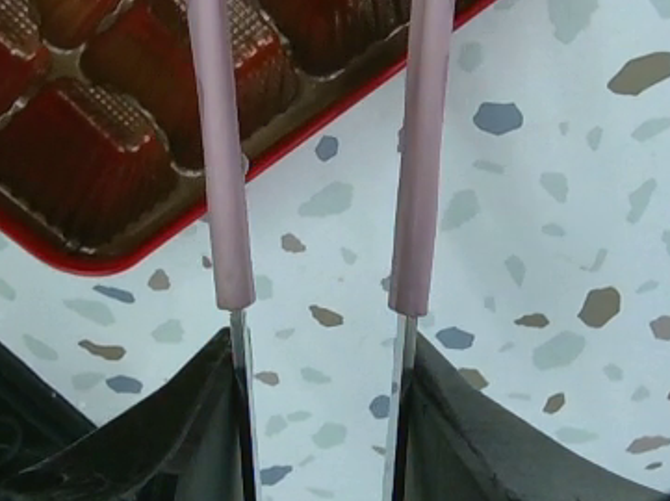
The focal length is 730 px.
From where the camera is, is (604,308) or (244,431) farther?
(604,308)

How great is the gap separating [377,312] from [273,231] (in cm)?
5.6

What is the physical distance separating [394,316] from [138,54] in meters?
0.146

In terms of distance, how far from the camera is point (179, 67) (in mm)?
213

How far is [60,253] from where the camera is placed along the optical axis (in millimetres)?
204

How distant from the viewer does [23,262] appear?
279mm

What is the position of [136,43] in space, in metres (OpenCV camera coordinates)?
(-0.054, -0.056, 0.196)

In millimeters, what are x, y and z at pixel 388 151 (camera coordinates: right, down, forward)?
(18, -33, 246)

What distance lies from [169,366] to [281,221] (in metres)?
0.093

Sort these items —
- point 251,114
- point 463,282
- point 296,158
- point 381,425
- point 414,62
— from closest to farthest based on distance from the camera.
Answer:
point 414,62 → point 251,114 → point 296,158 → point 463,282 → point 381,425

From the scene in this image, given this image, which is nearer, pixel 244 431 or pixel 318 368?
pixel 244 431

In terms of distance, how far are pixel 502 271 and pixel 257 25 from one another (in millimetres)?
129

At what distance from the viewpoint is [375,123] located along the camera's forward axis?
0.787 ft

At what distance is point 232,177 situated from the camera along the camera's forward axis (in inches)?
4.56

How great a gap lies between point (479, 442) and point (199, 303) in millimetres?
215

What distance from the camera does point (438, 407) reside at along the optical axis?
0.333ft

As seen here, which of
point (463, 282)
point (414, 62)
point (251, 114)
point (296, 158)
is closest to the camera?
point (414, 62)

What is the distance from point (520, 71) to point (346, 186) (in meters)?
0.069

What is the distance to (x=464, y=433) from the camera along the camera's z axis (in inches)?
3.59

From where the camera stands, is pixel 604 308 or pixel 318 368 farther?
pixel 318 368

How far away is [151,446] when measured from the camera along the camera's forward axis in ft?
0.279

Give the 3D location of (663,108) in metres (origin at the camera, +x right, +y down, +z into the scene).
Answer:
(0.105, -0.046, 0.234)

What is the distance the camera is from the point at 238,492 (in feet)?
0.413
